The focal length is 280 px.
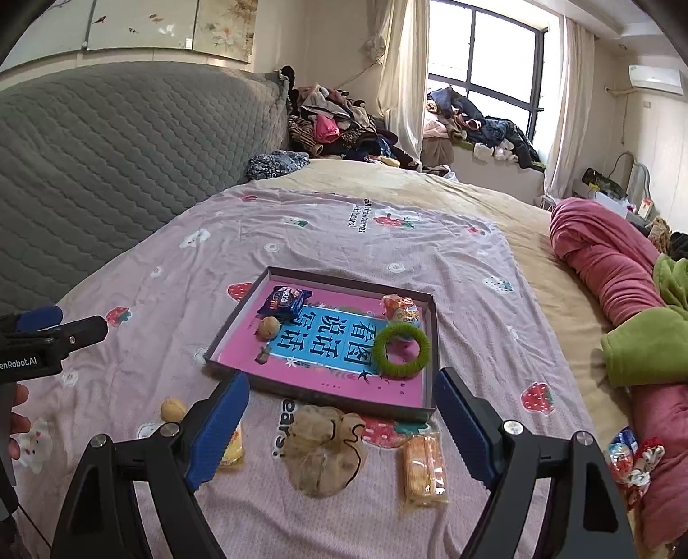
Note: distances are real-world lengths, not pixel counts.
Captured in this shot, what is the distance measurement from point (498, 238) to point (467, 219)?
14.7cm

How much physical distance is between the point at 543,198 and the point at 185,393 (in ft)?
9.964

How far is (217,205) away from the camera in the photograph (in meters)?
0.780

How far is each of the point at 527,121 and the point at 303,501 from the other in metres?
3.883

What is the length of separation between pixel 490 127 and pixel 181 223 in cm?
286.4

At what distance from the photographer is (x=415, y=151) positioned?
7.238ft

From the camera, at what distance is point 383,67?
1932 millimetres

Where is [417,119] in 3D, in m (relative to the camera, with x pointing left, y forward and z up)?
(-0.649, 2.121, 1.438)

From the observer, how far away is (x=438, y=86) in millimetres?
2503

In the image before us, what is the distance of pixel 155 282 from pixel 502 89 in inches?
147.27

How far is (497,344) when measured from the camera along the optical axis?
0.405m

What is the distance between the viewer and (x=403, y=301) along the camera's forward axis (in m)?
0.401

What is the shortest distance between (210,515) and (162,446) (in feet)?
0.742

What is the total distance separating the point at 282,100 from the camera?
141.6cm

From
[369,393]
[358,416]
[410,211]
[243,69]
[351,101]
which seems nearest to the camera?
[358,416]

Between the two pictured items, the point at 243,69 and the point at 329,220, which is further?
the point at 243,69

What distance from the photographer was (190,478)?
53 mm

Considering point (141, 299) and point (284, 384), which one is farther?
point (141, 299)

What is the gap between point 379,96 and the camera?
2.087 metres

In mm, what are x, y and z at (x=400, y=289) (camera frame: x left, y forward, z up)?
(-97, 471, -16)

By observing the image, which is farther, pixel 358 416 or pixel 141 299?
pixel 141 299

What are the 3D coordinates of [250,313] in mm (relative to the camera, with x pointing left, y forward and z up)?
(153, 436, -54)

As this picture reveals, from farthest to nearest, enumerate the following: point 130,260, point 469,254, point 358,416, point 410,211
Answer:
1. point 410,211
2. point 469,254
3. point 130,260
4. point 358,416
